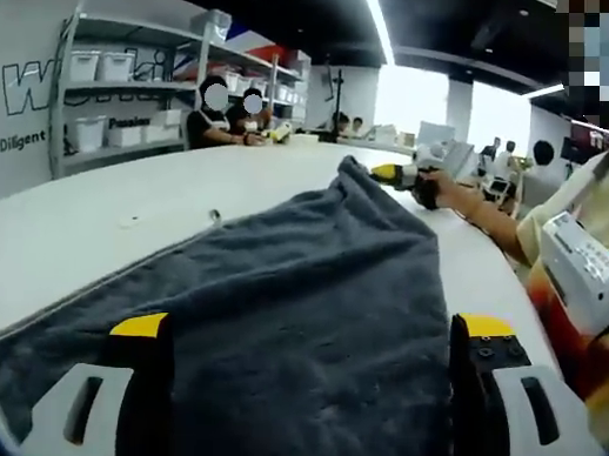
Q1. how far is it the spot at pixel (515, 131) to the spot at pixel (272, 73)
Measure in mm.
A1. 5909

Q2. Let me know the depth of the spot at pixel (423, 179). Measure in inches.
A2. 19.4

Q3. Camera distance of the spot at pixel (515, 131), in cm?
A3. 421.9

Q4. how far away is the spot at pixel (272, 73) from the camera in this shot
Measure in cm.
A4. 330.1

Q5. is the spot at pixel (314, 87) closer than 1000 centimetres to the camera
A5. Yes

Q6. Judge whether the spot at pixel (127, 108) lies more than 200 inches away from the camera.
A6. No

